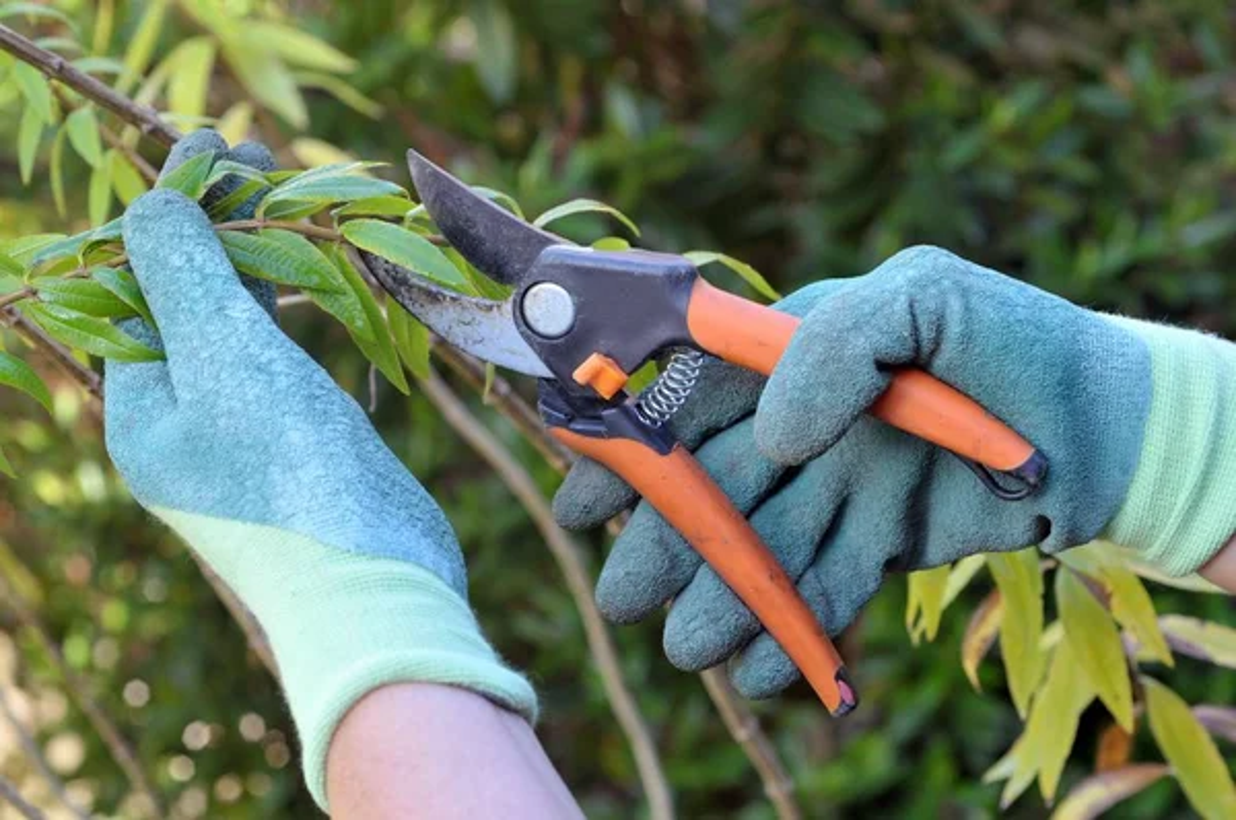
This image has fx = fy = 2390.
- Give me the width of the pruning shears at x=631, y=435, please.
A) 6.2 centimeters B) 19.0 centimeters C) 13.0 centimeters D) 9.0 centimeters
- A) 6.2 centimeters
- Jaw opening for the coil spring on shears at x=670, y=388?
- 1.1 centimeters
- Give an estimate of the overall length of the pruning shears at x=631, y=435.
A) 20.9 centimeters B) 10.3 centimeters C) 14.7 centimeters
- A) 20.9 centimeters
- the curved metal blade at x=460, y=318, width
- 1.6 centimeters
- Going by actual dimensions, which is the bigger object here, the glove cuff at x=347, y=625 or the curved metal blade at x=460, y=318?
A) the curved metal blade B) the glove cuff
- B) the glove cuff
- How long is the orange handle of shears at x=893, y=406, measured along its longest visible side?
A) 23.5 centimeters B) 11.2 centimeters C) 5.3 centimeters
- B) 11.2 centimeters
